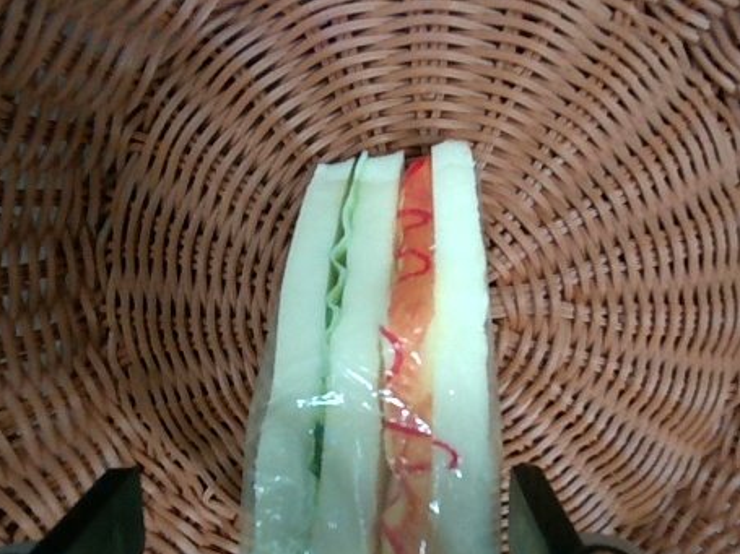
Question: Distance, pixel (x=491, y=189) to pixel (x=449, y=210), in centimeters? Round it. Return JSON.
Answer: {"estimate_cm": 4}

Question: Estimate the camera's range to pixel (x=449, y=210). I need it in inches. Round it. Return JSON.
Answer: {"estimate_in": 6}

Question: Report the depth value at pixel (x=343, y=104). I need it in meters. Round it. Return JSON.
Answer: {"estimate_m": 0.19}

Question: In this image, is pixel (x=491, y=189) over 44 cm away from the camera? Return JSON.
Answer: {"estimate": false}

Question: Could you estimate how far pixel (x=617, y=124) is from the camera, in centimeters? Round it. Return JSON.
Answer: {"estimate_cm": 19}

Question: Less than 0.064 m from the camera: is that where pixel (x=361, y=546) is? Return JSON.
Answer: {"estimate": false}

